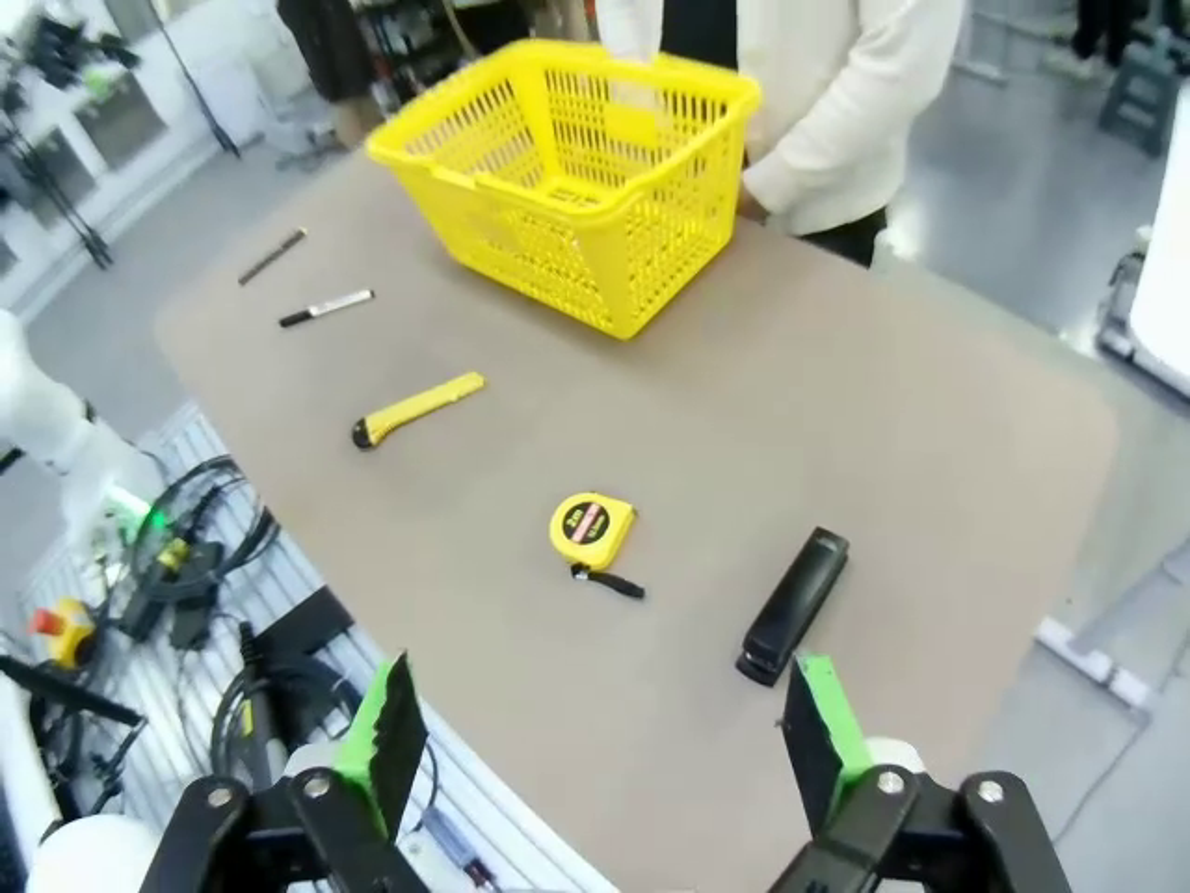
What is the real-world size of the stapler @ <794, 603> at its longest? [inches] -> 4.7 in.
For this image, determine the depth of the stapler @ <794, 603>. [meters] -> 0.446 m.
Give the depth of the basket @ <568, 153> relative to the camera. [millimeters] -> 790 mm.
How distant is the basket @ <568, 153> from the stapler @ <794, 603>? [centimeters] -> 62.2 cm.
